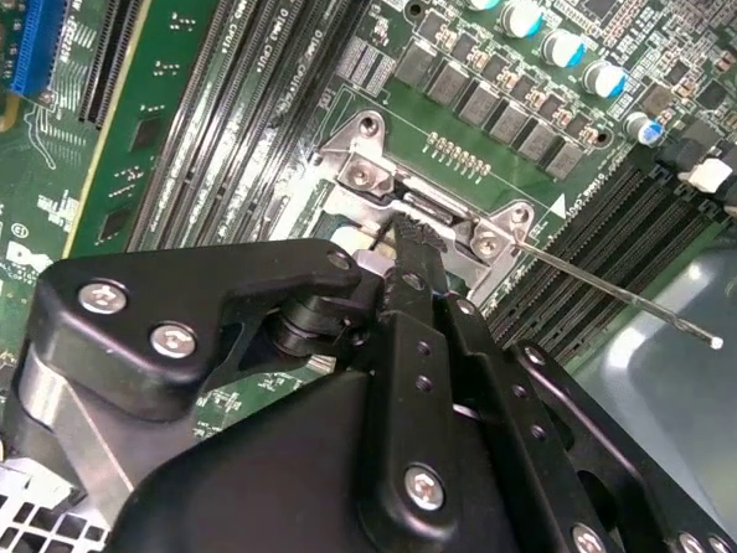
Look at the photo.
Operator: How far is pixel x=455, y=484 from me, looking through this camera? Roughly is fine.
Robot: 7 cm
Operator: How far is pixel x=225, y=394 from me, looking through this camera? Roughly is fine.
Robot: 20 cm
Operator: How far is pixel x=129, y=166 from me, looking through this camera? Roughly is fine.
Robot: 13 cm
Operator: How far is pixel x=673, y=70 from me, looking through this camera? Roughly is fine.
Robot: 13 cm
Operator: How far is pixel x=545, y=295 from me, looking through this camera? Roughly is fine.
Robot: 17 cm
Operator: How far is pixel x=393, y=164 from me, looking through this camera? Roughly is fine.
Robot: 15 cm
